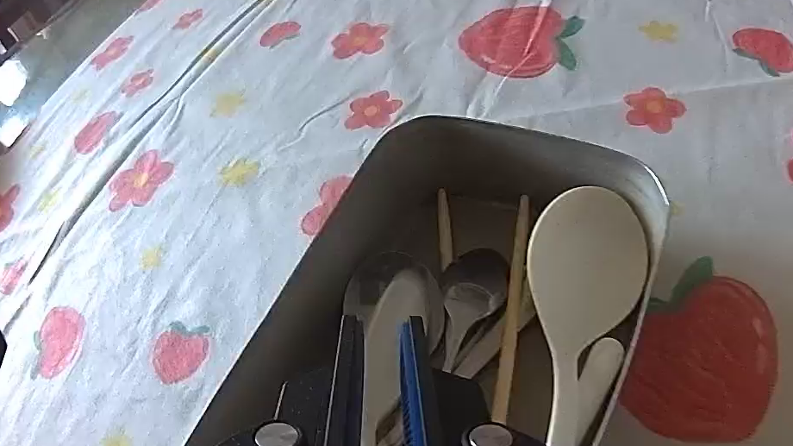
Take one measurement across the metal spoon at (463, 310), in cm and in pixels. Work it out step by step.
True span ≈ 2.3 cm
Endpoints: (444, 310), (500, 310)
Span in pixels = 500 - 444 = 56 px
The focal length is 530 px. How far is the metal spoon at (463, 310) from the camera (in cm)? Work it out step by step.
Depth = focal length * true span / span in pixels = 530 * 2.3 / 56 = 21.8 cm
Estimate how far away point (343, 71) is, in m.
0.35
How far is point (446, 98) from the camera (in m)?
0.31
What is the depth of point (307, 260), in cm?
19.8
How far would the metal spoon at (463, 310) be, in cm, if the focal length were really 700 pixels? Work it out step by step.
Depth = focal length * true span / span in pixels = 700 * 2.3 / 56 = 28.7 cm
